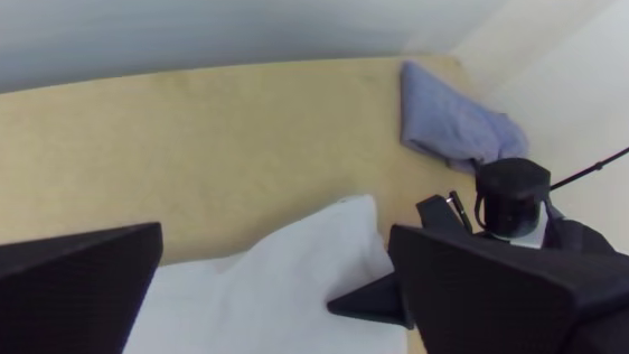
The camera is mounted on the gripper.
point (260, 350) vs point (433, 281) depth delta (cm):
27.0
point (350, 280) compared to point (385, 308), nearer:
point (385, 308)
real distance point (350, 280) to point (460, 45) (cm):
93.8
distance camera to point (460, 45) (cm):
108.1
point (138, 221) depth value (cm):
34.4
